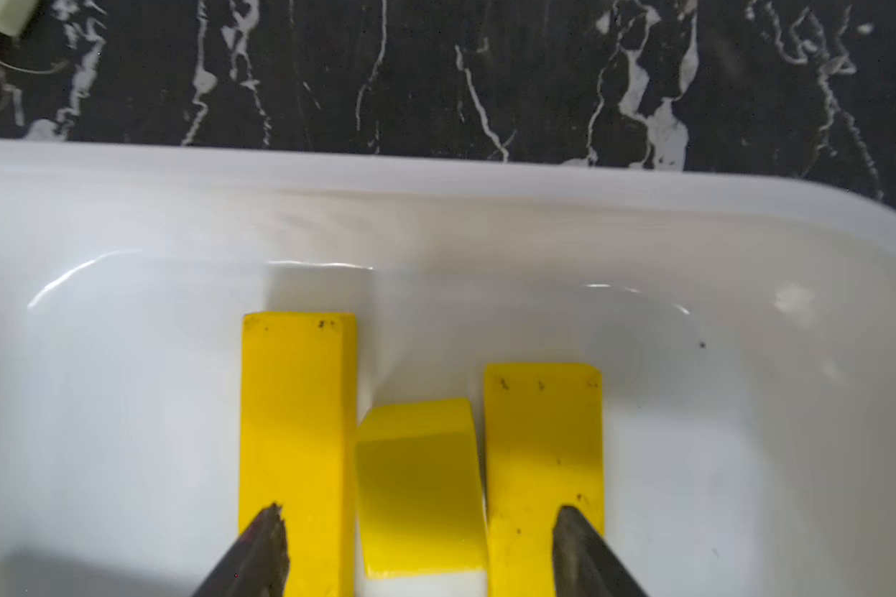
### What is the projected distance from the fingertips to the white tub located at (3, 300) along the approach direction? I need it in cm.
around 4.3 centimetres

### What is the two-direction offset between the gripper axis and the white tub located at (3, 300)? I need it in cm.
10.8 centimetres left and 2.3 centimetres up

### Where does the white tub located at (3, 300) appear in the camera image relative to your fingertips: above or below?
above

